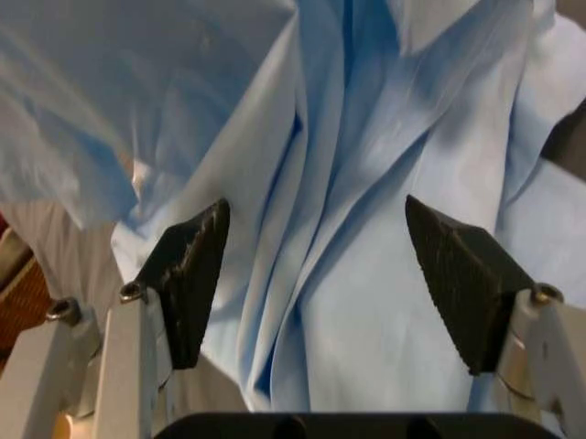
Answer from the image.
Query: Is the spot at (229, 396) less than 20 centimeters from the camera?
Result: no
Query: Is the spot at (201, 380) less than 40 centimeters from the camera?
Result: yes
Query: Is the spot at (26, 284) less than 200 centimeters from the camera?
Result: yes
Query: Is the spot at (105, 289) less than 60 centimeters from the camera?
Result: yes
Query: Is the spot at (60, 271) less than 30 centimeters from the camera?
Result: no
